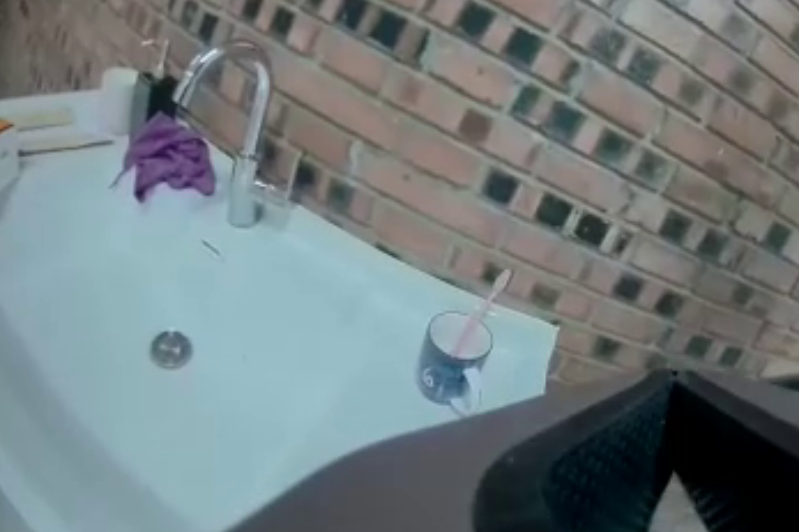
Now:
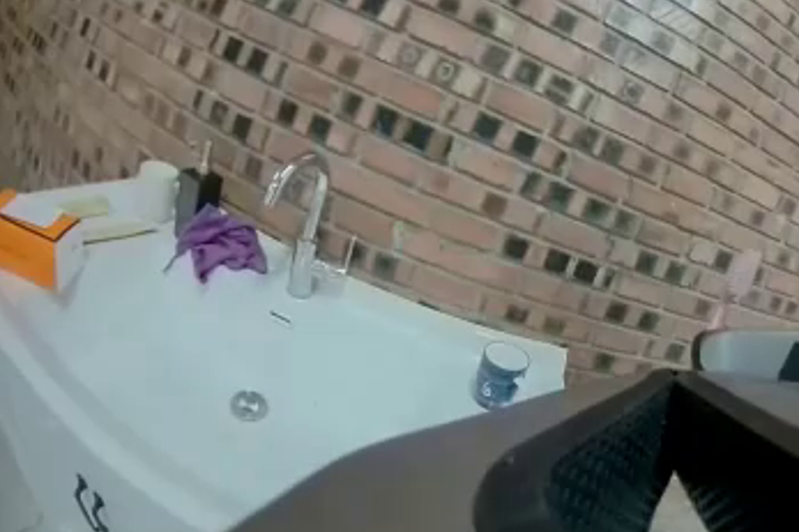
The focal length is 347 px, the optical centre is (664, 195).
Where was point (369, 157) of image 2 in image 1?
[331, 57]
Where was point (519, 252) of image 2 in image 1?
[504, 193]
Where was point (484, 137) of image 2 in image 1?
[470, 33]
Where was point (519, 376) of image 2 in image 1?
[475, 363]
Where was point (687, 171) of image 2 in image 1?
[744, 109]
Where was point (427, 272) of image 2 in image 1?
[387, 209]
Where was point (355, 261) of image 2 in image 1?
[305, 186]
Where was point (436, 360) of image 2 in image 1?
[386, 318]
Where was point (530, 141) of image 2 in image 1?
[531, 43]
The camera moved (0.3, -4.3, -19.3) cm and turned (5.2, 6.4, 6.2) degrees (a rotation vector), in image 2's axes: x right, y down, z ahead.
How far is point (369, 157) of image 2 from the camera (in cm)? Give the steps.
In image 1: (331, 57)
Lens distortion: too large to triangulate
Depth ≈ 50.6 cm
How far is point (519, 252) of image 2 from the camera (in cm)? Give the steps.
In image 1: (504, 193)
Lens distortion: too large to triangulate
Depth ≈ 62.3 cm
